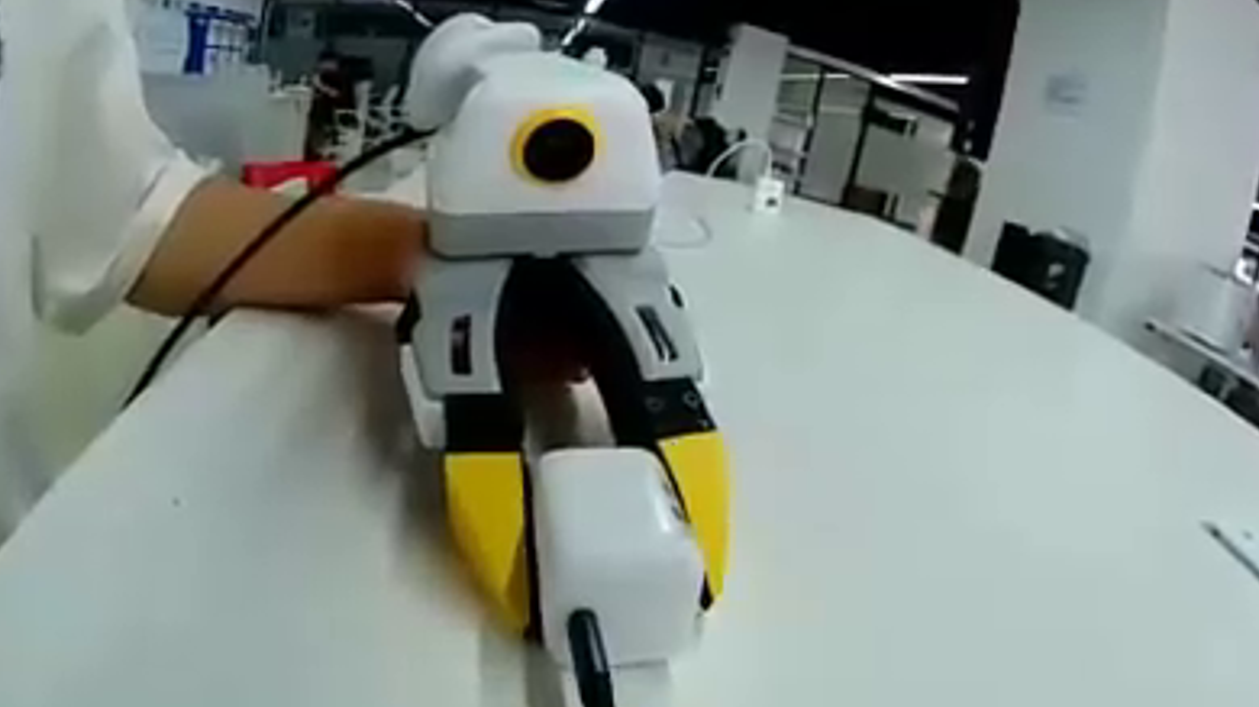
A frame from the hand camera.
how wide the small white cube-shaped charger adapter at column 614, row 547 is, in cm?
Roughly 3.8 centimetres
Okay, and how long is the small white cube-shaped charger adapter at column 614, row 547, in cm?
Roughly 5.4 centimetres
Which is the closer of the two, the sleeve or the small white cube-shaped charger adapter at column 614, row 547?
The small white cube-shaped charger adapter
The sleeve at column 121, row 179 from the small white cube-shaped charger adapter at column 614, row 547, distance, in cm?
Roughly 34.2 centimetres
